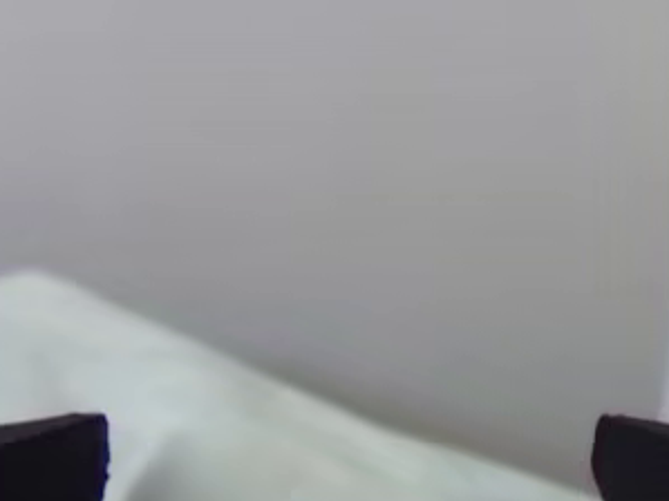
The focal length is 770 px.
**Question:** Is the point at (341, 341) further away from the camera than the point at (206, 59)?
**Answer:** yep

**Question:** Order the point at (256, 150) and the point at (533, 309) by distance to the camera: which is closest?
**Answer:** the point at (256, 150)

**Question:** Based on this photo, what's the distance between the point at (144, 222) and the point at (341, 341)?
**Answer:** 12.1cm

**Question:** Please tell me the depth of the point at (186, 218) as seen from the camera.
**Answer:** 36.4cm

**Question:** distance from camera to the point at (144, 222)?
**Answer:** 35.9cm

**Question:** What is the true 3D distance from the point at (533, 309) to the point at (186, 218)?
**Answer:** 21.1cm

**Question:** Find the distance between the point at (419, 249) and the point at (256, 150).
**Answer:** 10.3cm

